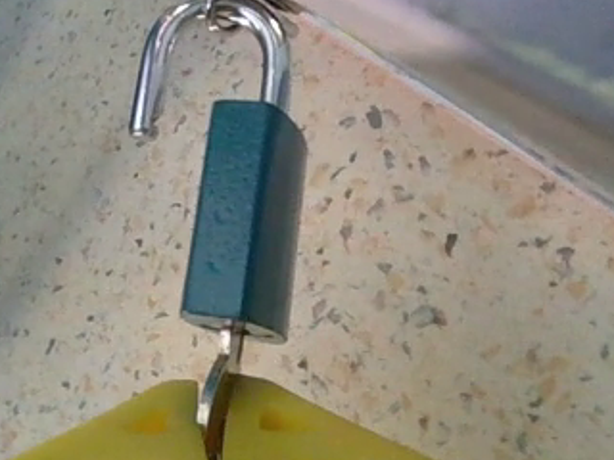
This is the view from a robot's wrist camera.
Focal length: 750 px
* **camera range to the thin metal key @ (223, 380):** 8.7 cm
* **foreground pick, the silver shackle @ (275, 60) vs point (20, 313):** the silver shackle @ (275, 60)
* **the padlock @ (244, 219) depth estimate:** 8.3 cm
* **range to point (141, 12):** 20.0 cm
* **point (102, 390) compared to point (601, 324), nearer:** point (601, 324)
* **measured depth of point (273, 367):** 13.7 cm
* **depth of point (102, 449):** 7.5 cm
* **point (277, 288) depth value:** 8.8 cm
